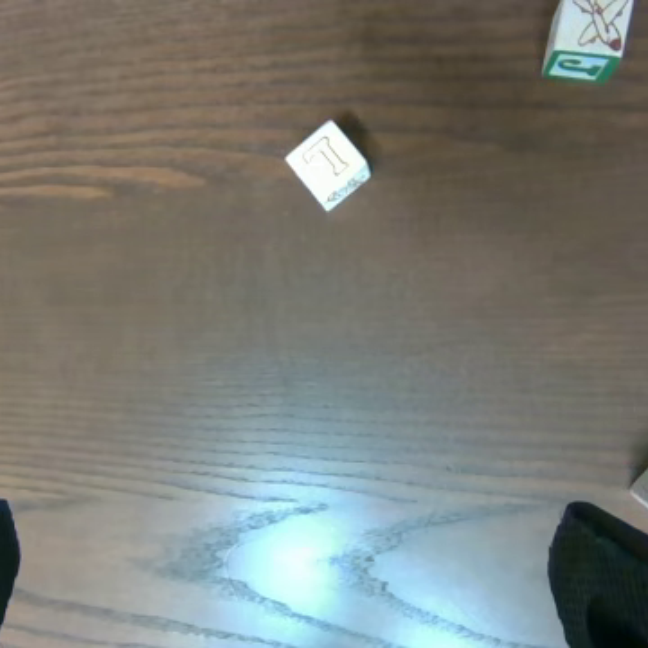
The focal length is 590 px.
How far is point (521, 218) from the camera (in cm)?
29.7
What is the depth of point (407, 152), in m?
0.310
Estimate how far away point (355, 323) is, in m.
0.315
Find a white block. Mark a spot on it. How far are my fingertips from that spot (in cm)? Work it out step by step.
Where the fingertips would meet: pixel (272, 531), depth ≈ 9.5 cm
White block: pixel (580, 36), depth ≈ 26.3 cm
Ahead = object depth - fingertip depth = 26.3 - 9.5 = 16.8 cm
Right of the fingertips ≈ 13.8 cm
Down from the fingertips ≈ -16.4 cm
Distance = √(ahead² + right² + down²) = √(16.8² + 13.8² + (-16.4)²) = 27.2 cm
